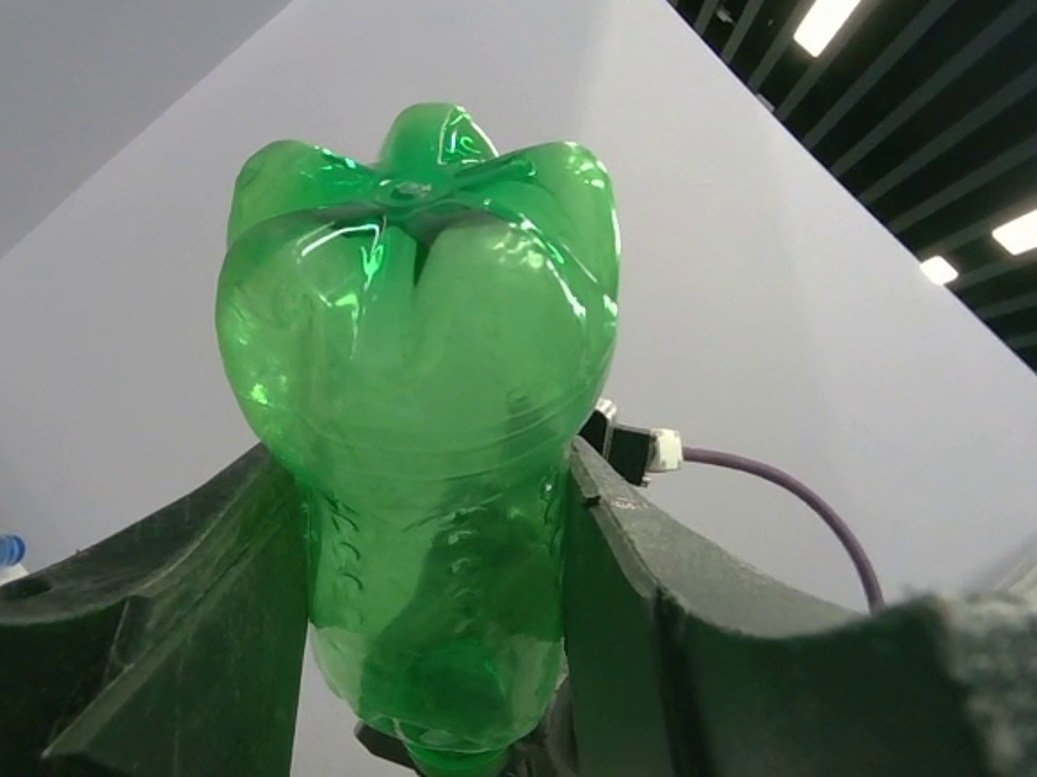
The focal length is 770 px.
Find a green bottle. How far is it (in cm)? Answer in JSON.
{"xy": [418, 278], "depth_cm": 9.6}
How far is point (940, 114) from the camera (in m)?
2.569
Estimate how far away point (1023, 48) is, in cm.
218.2
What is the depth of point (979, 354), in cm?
79.7
